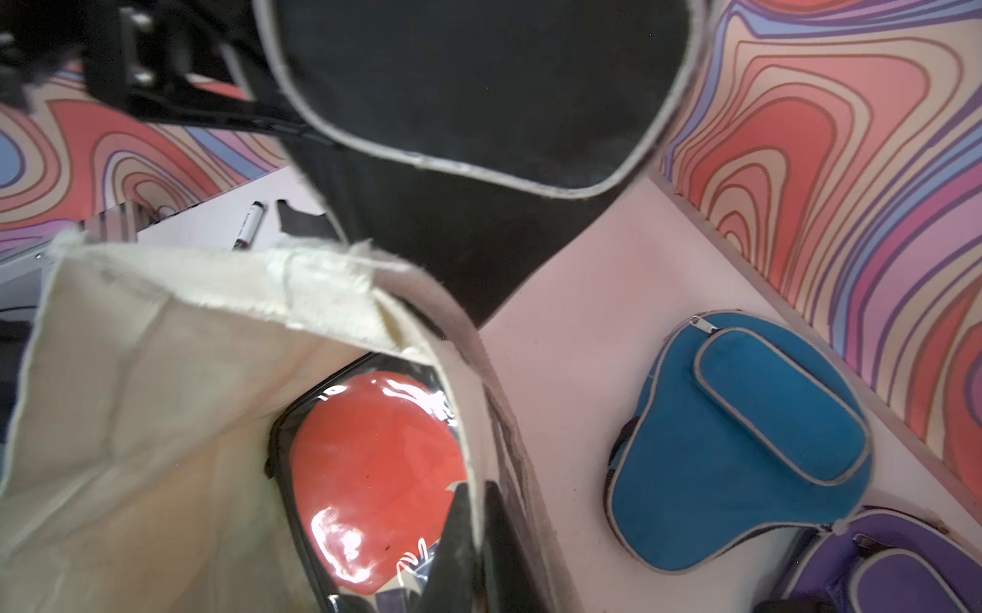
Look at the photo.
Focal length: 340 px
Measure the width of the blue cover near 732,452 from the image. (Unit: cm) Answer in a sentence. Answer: The real width of the blue cover near 732,452 is roughly 25.6 centimeters.
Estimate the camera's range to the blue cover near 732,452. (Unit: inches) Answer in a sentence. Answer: In camera coordinates, the blue cover near 732,452 has a depth of 13.0 inches.
